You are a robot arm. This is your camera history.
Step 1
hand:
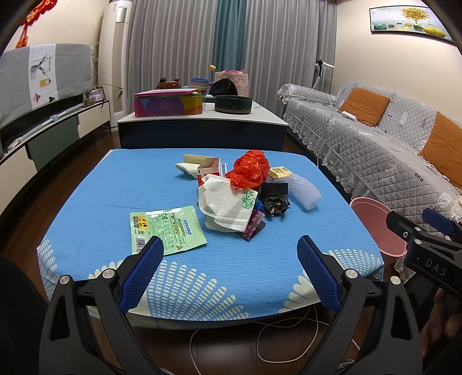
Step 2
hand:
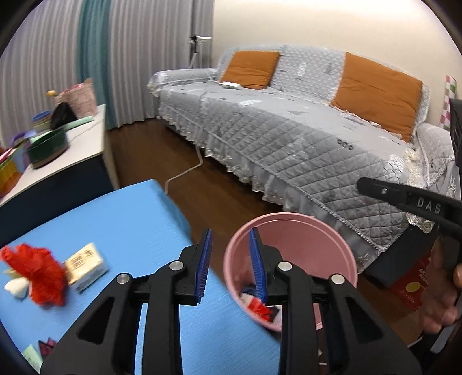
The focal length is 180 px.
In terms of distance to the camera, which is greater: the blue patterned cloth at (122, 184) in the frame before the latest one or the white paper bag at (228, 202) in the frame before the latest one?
The blue patterned cloth.
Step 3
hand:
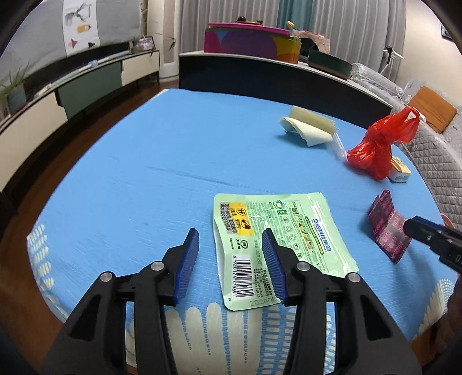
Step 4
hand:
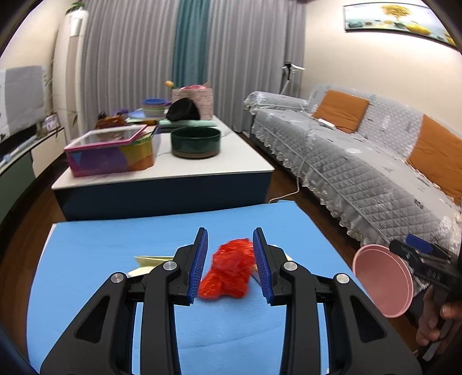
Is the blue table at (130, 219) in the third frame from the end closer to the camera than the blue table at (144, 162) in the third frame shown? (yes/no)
No.
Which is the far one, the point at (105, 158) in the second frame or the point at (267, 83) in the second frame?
The point at (267, 83) in the second frame.
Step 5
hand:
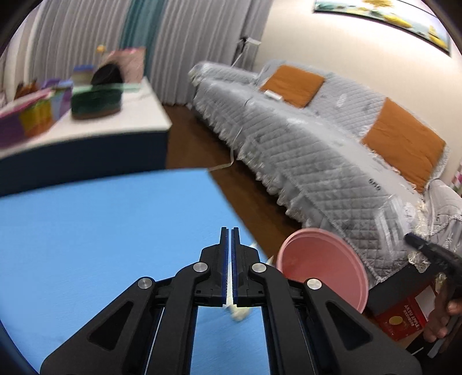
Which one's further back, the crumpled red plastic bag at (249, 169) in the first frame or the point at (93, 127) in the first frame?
The point at (93, 127) in the first frame.
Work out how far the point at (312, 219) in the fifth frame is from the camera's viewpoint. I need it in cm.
64.9 centimetres.
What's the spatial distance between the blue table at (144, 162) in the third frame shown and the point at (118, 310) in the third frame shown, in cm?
17.3 centimetres.
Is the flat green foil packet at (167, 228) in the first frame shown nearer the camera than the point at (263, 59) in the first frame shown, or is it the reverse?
The flat green foil packet at (167, 228) in the first frame shown.
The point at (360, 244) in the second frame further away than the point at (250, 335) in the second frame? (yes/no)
Yes.
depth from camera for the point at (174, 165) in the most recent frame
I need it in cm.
96.0 centimetres.
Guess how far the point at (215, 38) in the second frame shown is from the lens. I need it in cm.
167.3 centimetres.
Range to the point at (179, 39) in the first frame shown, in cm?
158.5 centimetres.
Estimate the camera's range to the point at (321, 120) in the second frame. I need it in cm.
51.1 centimetres.
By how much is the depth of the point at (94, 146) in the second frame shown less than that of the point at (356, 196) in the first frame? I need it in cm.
46.8 centimetres.
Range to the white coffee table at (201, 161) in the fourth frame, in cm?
43.9 centimetres.
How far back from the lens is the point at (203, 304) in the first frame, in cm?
18.4 centimetres.
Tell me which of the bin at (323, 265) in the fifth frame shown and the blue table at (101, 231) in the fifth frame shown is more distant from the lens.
The bin.
